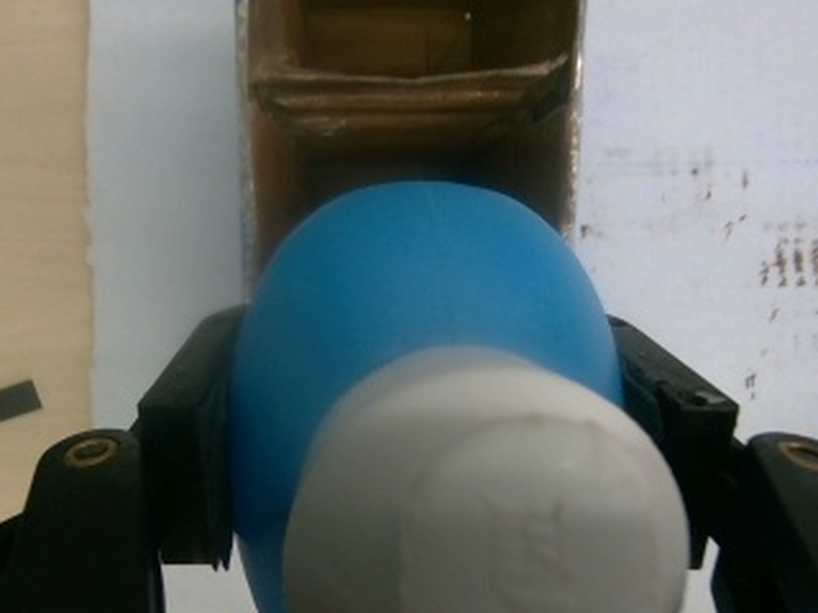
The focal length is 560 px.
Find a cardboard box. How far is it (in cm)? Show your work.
Pixel: (402, 88)
Endpoints: (246, 135), (573, 135)
Span in pixels = 573 - 246 = 327 px
Real span: about 10.1 cm
Depth = focal length * real span / span in pixels = 560 * 10.1 / 327 = 17.3 cm
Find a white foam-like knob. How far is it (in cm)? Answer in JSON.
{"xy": [489, 504], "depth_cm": 5.1}
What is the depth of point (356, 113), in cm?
21.6
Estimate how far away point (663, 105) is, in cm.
33.5
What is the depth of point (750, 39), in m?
0.333
